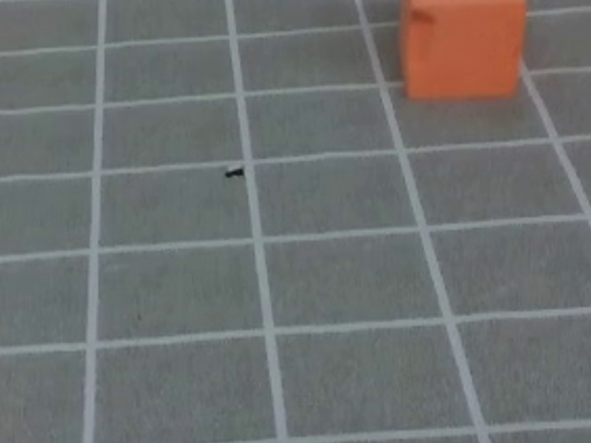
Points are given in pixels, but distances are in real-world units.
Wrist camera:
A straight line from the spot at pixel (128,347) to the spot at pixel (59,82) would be 147 mm long.
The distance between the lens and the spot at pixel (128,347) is 345 mm.
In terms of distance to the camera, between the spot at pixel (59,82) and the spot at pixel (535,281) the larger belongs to the spot at pixel (59,82).
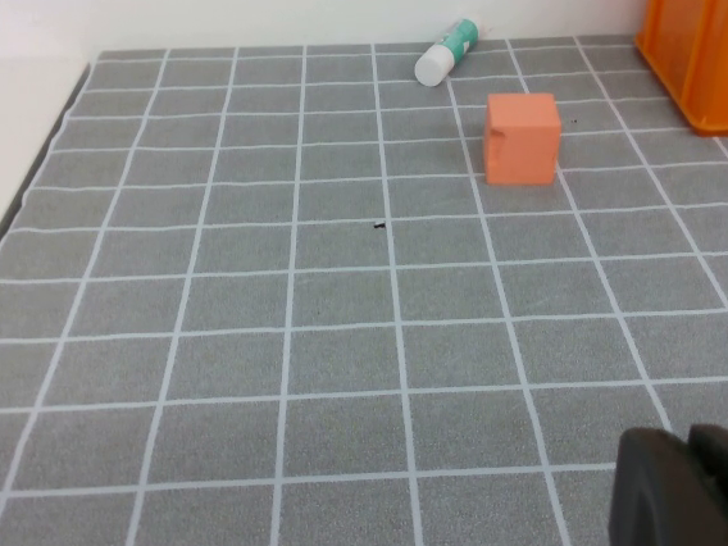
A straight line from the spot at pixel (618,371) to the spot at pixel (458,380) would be 67 mm long.
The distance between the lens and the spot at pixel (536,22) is 586 mm.
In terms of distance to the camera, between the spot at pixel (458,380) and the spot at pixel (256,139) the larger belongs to the spot at pixel (256,139).
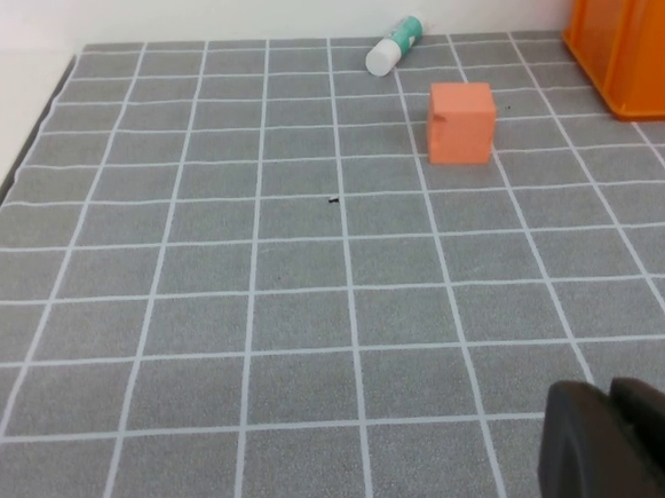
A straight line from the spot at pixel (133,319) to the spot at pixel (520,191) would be 232 mm long.
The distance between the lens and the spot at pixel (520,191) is 412 mm.
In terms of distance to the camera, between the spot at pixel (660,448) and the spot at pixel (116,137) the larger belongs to the spot at pixel (116,137).
